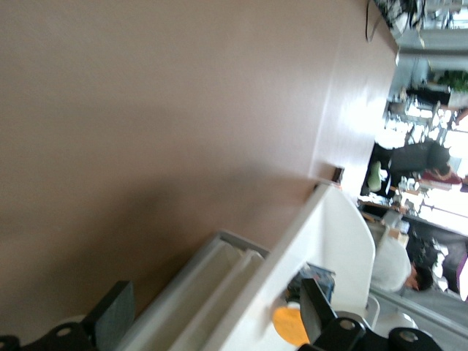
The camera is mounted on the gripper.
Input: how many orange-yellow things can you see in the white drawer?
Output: there is one orange-yellow thing in the drawer.
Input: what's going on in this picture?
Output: a sideways view from a gripper shows an open white drawer with a few items in it beside a large plain brownish surface, with people in a busy room behind.
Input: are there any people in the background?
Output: yes, there are
Input: If the hand keeps moving straight where it points, how far until the fingertips are level with the open drawer seen at 322,241?
Output: 0.238 metres.
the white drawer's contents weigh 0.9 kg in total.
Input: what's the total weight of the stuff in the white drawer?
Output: 0.9 kg
Input: lateral delta fingertips to the open drawer seen at 322,241
Output: 0.133 metres to the right.
